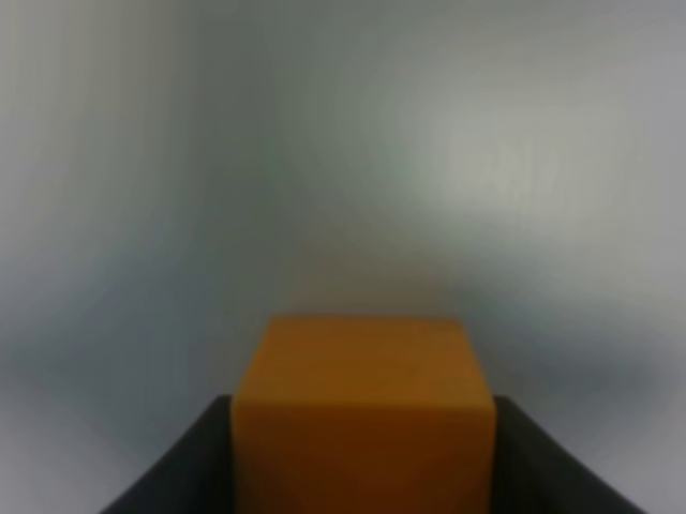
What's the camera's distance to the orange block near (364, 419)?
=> Roughly 98 mm
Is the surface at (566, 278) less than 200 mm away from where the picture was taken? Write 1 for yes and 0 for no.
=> 1
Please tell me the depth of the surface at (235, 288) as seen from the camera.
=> Roughly 137 mm
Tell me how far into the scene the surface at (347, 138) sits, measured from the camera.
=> Roughly 127 mm
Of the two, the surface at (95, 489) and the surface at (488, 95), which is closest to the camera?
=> The surface at (488, 95)
